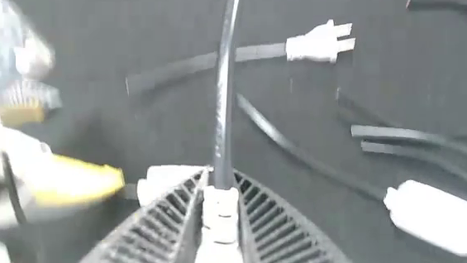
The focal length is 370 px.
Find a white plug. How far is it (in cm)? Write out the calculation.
Location: (321, 45)
Opposite edges: (288, 39), (355, 43)
Size in the image = sqrt((355 - 288)^2 + (43 - 39)^2) = 67 px
Physical size: about 5.4 cm
Depth = focal length * physical size / size in the image = 370 * 5.4 / 67 = 29.8 cm
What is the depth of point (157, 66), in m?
0.306
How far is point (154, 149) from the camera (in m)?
0.284
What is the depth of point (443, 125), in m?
0.280
